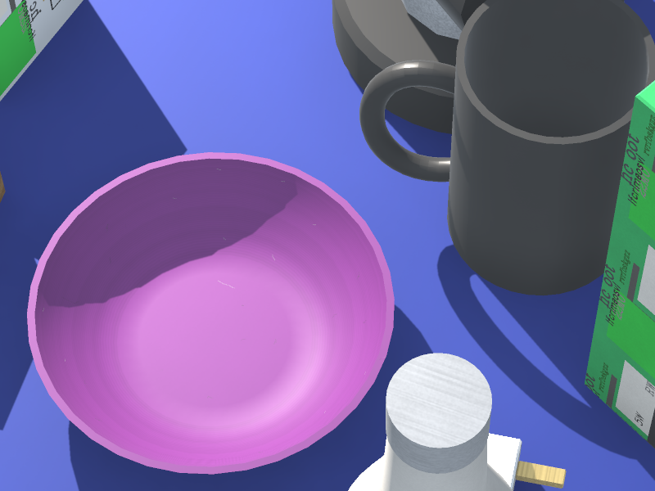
Work out how far pixel (562, 112) is from the camera's viewpoint. Use centimetres. 95.2 centimeters
Could you estimate how far the bowl at (210, 313) is from the camera in centimetres? 93.4 centimeters
Distance of the mug at (511, 175) from the lens in centimetres? 87.0 centimeters
Let me know the depth of pixel (258, 203). Use centimetres. 94.5 centimeters
From the camera, how far is pixel (151, 398) in centimetres? 91.6 centimeters
Compute the depth of pixel (358, 38) in camera coordinates. Use centimetres. 96.6 centimeters
